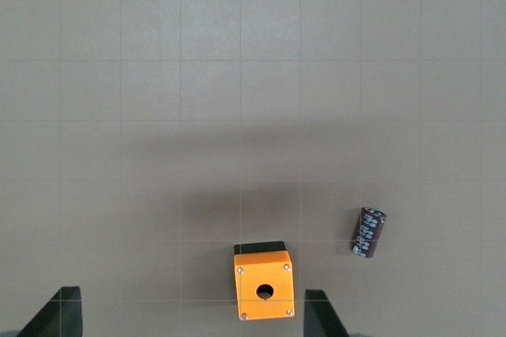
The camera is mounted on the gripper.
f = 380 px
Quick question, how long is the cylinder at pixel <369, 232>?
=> 0.067m.
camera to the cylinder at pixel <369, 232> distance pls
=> 0.499m.
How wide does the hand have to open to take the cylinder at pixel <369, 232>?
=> 0.032m.
